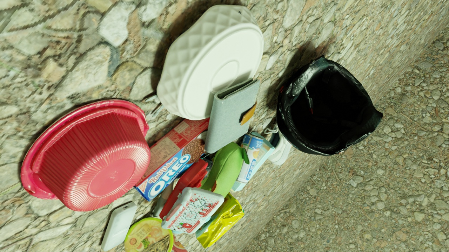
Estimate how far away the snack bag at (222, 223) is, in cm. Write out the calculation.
Edge pixels: (238, 200), (201, 244)
Real size ≈ 17.8 cm
Size in pixels = √((238 - 201)² + (244 - 200)²) = 57 px
Focal length ≈ 320 px
Distance from the camera = focal length × real size / size in pixels = 320 × 17.8 / 57 = 99.9 cm
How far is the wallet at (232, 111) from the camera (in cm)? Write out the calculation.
Edge pixels: (258, 79), (207, 152)
Real size ≈ 15.8 cm
Size in pixels = √((258 - 207)² + (152 - 79)²) = 89 px
Distance from the camera = focal length × real size / size in pixels = 320 × 15.8 / 89 = 56.8 cm
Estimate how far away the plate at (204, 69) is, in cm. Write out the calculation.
Edge pixels: (163, 105), (255, 19)
Real size ≈ 20.1 cm
Size in pixels = √((255 - 163)² + (105 - 19)²) = 126 px
Distance from the camera = focal length × real size / size in pixels = 320 × 20.1 / 126 = 51.0 cm
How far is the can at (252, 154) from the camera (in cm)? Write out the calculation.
Edge pixels: (254, 135), (241, 182)
Real size ≈ 13.5 cm
Size in pixels = √((254 - 241)² + (182 - 135)²) = 49 px
Distance from the camera = focal length × real size / size in pixels = 320 × 13.5 / 49 = 88.2 cm
